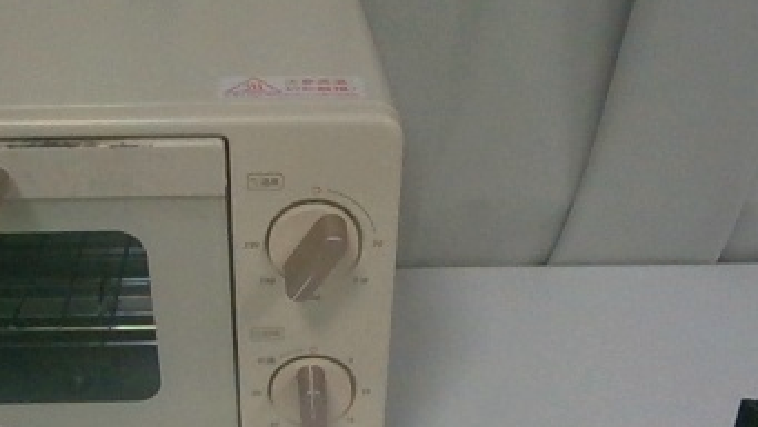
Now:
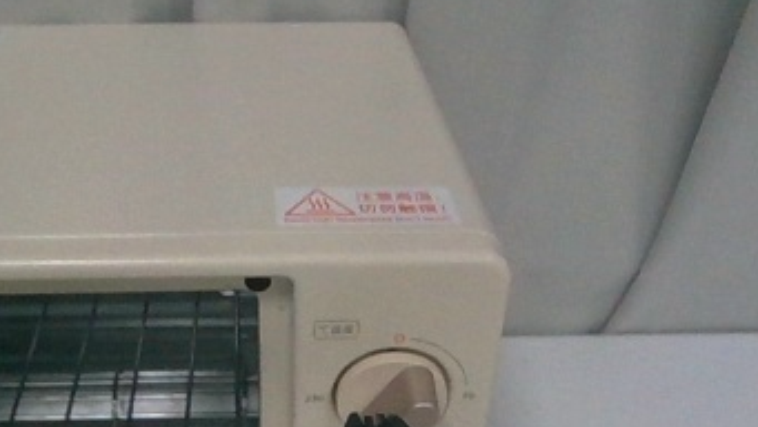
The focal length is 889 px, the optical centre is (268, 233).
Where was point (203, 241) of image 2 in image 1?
[158, 108]
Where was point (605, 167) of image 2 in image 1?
[536, 105]
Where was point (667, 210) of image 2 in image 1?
[593, 144]
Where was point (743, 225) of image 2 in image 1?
[661, 157]
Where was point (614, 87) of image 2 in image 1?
[538, 31]
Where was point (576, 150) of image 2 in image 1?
[509, 88]
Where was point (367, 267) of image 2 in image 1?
[287, 126]
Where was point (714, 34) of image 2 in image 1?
out of view
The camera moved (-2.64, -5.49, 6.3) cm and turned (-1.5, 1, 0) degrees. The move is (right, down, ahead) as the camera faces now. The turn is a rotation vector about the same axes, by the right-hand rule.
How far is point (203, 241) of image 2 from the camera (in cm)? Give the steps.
Same point in image 1: (158, 108)
Lens distortion: small
Without the rotation = (158, 108) rotated by (1.5, -1, 0) degrees = (142, 84)
Parallax in y = 84 - 241 = -157 px
Pixels from centre = 84 - 233 = -149 px
Depth = (focal length · move down - pixels from centre · move ahead) / parallax = (889 · (-5.49) - (-149) · 6.3) / (-157) = (-4880.61 - (-938.7)) / (-157) = -3941.91 / (-157) = 25.1 cm
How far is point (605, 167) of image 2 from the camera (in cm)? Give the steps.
Same point in image 1: (536, 105)
Lens distortion: small
Without the rotation = (536, 105) rotated by (1.5, -1, 0) degrees = (520, 82)
Parallax in x = 520 - 605 = -85 px
Pixels from centre = 520 - 268 = 252 px
Depth = (focal length · move right - pixels from centre · move ahead) / parallax = (889 · (-2.64) - 252 · 6.3) / (-85) = (-2346.96 - 1587.6) / (-85) = -3934.56 / (-85) = 46.3 cm
